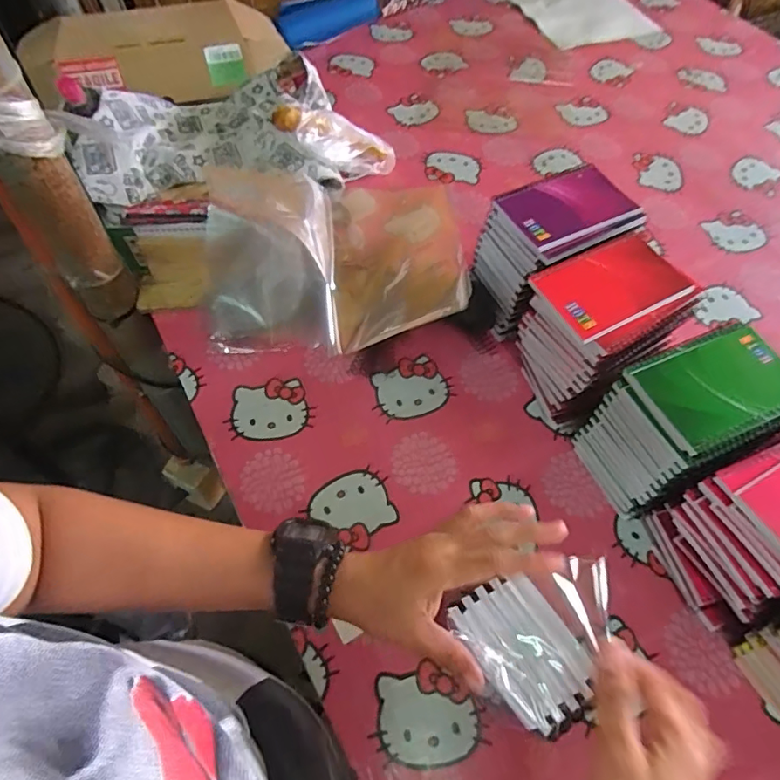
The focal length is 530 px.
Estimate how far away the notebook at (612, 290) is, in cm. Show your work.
Opposite edges: (529, 281), (696, 289)
Actual span ≈ 15.5 cm
Apparent span = sqrt((696 - 529)^2 + (289 - 281)^2) = 167 px
Depth = focal length * actual span / apparent span = 530 * 15.5 / 167 = 49.2 cm
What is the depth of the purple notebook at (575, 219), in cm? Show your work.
Opposite edges: (493, 202), (642, 214)
Actual span ≈ 15.4 cm
Apparent span = sqrt((642 - 493)^2 + (214 - 202)^2) = 149 px
Depth = focal length * actual span / apparent span = 530 * 15.4 / 149 = 54.8 cm
